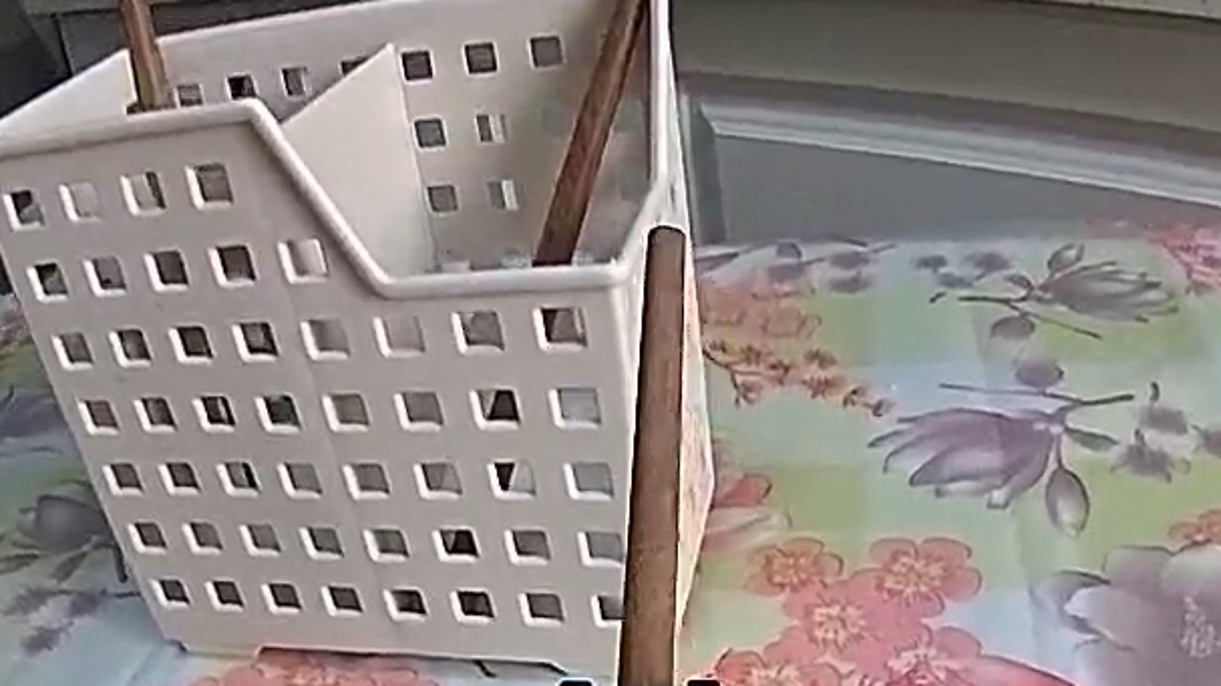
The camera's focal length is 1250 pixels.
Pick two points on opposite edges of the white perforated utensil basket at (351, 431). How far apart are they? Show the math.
Real span ≈ 16.2 cm
Edges: (309, 13), (363, 651)
Span in pixels = sqrt((363 - 309)^2 + (651 - 13)^2) = 640 px
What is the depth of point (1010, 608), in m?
0.296
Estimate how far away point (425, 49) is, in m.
0.295
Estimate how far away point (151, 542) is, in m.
0.299
